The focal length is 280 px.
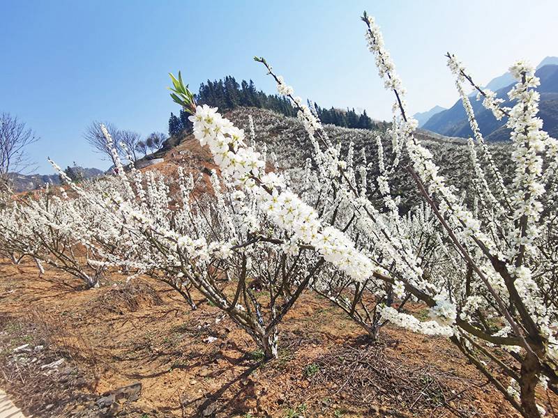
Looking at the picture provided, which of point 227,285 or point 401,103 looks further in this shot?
point 227,285

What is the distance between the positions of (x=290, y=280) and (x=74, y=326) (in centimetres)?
597

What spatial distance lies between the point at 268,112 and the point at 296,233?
7241cm

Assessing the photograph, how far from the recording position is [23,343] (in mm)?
6465

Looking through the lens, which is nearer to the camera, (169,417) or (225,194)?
(169,417)

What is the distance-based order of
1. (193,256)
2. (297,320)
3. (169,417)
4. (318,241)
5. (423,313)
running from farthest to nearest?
(423,313), (297,320), (169,417), (193,256), (318,241)

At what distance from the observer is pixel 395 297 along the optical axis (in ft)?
32.9

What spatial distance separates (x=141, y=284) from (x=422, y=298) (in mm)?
9888

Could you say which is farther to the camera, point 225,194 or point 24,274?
point 24,274

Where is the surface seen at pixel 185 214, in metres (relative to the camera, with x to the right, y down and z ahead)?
(-3.06, 0.19, 9.14)

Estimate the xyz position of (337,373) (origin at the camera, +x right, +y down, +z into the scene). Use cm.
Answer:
(100, 278, 471)

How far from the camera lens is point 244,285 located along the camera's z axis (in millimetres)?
4309

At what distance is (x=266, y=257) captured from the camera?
6.58 m

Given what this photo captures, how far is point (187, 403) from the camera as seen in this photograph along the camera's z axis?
14.2 ft

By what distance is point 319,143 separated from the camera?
433 cm

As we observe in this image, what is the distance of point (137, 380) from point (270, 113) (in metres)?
69.0

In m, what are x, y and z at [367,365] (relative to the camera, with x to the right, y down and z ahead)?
(1.54, 2.71, 4.82)

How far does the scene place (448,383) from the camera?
437cm

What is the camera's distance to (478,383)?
437 cm

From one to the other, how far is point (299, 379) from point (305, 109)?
430cm

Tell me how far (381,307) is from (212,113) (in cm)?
269

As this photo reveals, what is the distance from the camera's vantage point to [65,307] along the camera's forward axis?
341 inches

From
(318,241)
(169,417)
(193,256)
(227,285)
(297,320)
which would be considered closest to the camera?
(318,241)
